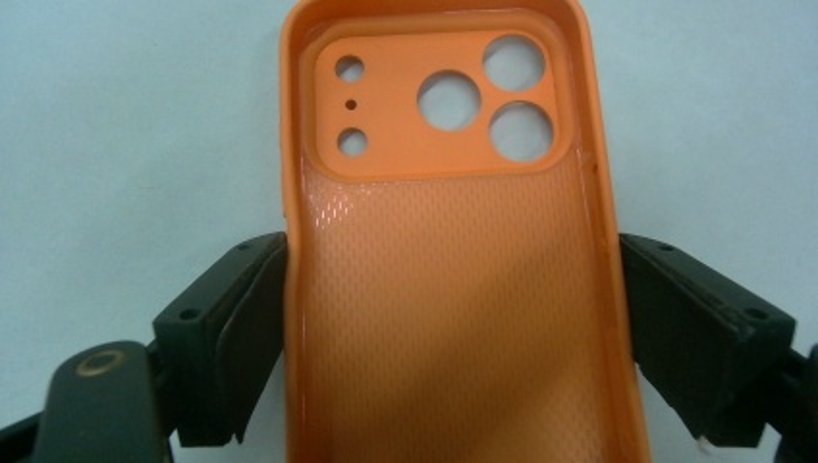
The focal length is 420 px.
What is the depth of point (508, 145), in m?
0.096
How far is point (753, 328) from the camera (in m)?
0.056
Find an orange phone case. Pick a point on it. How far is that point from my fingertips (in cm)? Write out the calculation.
Where the fingertips would meet: at (447, 255), depth ≈ 11.2 cm
Orange phone case: at (458, 348), depth ≈ 8.6 cm
Ahead = object depth - fingertip depth = 8.6 - 11.2 = -2.6 cm
Right of the fingertips ≈ 0.0 cm
Down from the fingertips ≈ 1.8 cm
Distance = √(ahead² + right² + down²) = √((-2.6)² + 0.0² + 1.8²) = 3.2 cm
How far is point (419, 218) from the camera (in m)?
0.090
